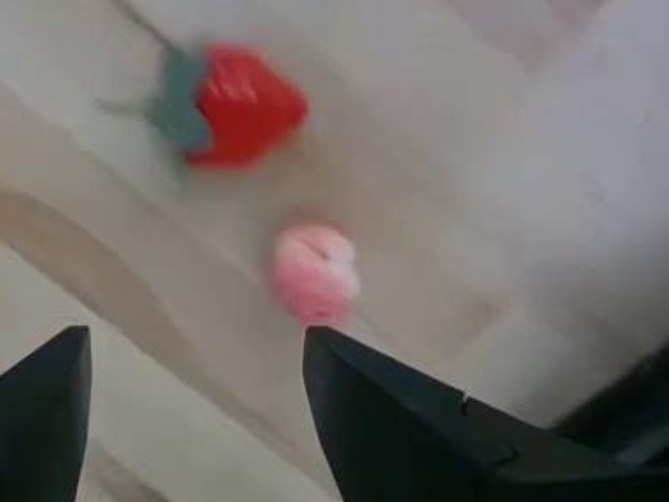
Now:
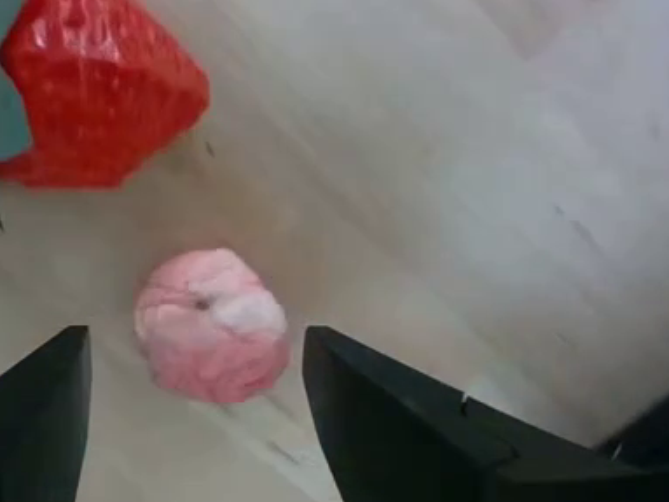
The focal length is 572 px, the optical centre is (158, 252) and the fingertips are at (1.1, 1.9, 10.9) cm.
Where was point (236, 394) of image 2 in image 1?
[334, 318]
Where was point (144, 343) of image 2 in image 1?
[274, 282]
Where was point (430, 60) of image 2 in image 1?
[462, 79]
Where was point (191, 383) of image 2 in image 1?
[305, 310]
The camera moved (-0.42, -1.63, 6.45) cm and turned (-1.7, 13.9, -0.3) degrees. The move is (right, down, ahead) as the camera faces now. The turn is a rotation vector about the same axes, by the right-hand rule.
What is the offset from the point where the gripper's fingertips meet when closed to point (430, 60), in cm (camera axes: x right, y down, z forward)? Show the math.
Same point in image 1: (462, 79)
Lens distortion: small
Without the rotation = (462, 79) rotated by (1.7, -13.9, 0.3) degrees = (304, 78)
Disparity in x = 304 − 430 = -126 px
Pixels from centre = 304 − 158 = 146 px
Depth = (focal length × move right − pixels from centre × move ahead) / disparity = (572 × (-0.42) − 146 × 6.45) / (-126) = (-240.24 − 941.7) / (-126) = -1181.94 / (-126) = 9.4 cm
Right of the camera = (x − centre x) × depth / focal length = (430 − 158) × 9.4 / 572 = 4.5 cm
Down from the camera = (y − centre y) × depth / focal length = (60 − 252) × 9.4 / 572 = -3.2 cm
From the fingertips = (right, down, depth) − fingertips = (4.5, -3.2, 9.4) − (1.1, 1.9, 10.9) = (3.4, -5.1, -1.5) cm
Is that point where the fingertips would close? no
